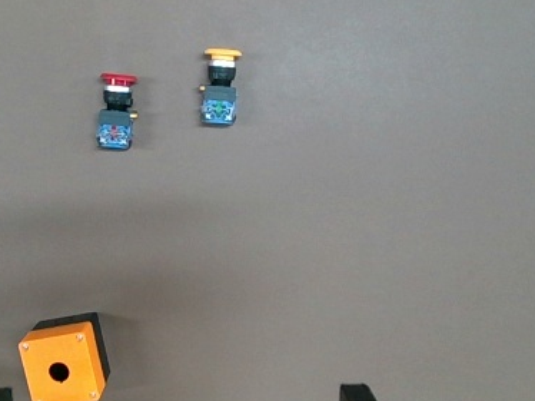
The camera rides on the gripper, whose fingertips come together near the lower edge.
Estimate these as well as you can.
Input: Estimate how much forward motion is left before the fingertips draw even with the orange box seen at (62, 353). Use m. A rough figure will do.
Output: 0.40 m.
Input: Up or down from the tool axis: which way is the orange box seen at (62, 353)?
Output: Down.
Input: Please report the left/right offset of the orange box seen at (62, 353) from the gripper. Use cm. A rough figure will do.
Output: 14 cm left.
